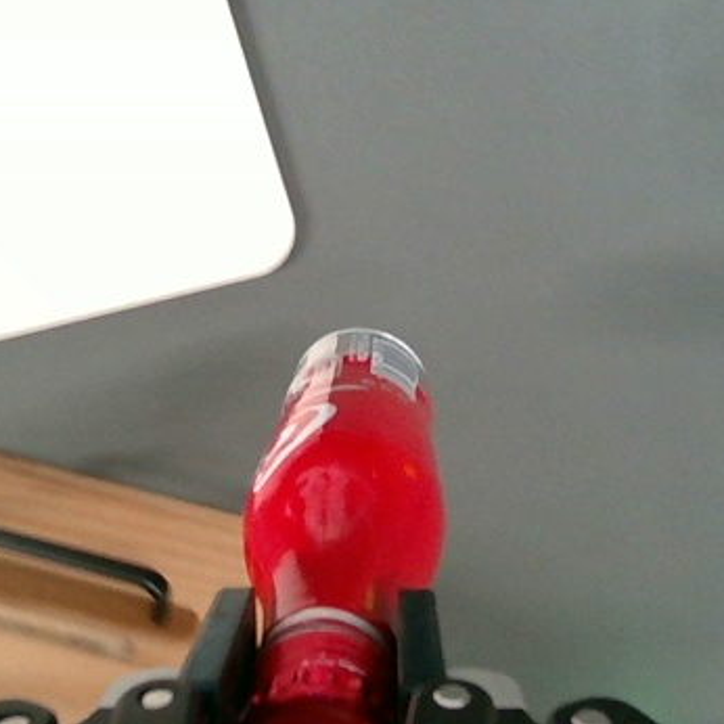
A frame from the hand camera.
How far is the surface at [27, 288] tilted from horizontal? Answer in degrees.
Roughly 0°

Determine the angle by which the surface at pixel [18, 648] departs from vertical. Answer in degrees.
Roughly 3°

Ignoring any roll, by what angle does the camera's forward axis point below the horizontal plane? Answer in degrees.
Roughly 67°

